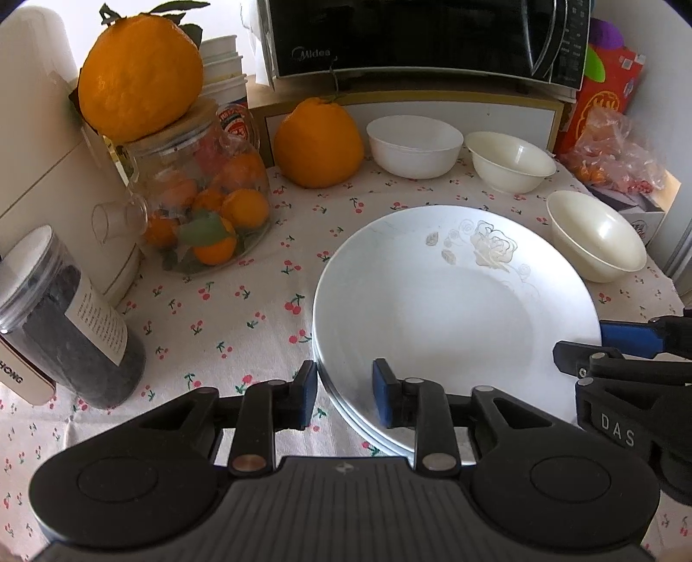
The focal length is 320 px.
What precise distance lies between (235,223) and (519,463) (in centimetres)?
24.8

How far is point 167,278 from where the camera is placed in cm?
25.0

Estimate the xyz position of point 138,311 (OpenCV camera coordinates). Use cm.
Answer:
(-16.9, 1.4, 22.8)

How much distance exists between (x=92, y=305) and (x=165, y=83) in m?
0.14

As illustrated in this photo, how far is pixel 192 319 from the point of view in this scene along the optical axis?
0.22 metres

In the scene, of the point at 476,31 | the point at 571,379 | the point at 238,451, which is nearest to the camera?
the point at 238,451

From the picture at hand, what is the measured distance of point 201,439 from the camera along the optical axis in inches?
2.68

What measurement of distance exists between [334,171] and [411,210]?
122mm

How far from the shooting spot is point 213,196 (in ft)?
0.76

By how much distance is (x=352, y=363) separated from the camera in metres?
0.16

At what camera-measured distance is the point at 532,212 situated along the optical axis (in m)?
0.29

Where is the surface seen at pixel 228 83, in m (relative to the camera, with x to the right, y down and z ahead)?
(-0.110, -0.203, 0.248)

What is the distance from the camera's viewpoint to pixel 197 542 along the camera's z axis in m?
0.04

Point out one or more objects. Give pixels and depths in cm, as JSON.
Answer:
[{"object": "dark canister", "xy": [73, 328], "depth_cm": 13.3}, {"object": "microwave", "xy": [424, 39], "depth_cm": 25.9}, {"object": "big orange", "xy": [141, 73], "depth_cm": 12.6}]

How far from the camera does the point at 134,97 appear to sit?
0.13 meters

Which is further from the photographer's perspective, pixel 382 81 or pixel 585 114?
pixel 585 114

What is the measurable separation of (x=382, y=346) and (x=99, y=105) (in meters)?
0.23

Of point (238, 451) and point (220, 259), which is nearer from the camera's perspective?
point (238, 451)
